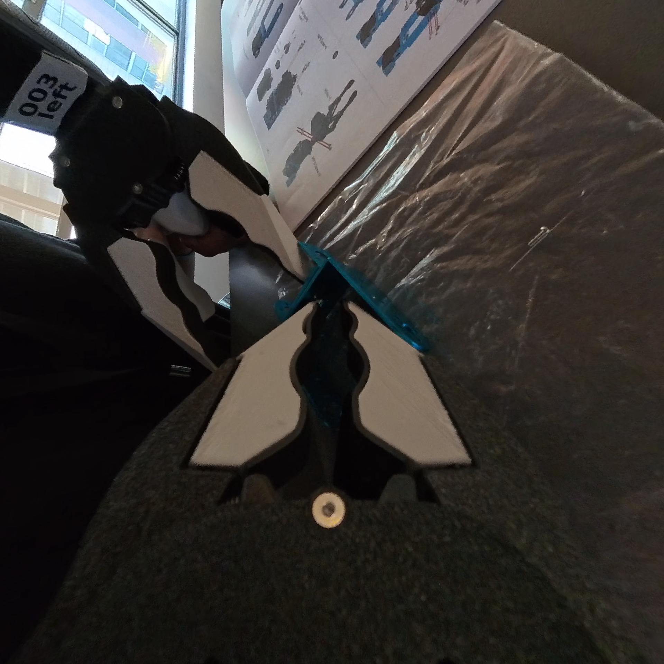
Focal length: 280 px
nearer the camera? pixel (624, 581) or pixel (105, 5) pixel (624, 581)
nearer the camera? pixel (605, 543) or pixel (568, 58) pixel (605, 543)
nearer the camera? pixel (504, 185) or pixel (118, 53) pixel (504, 185)
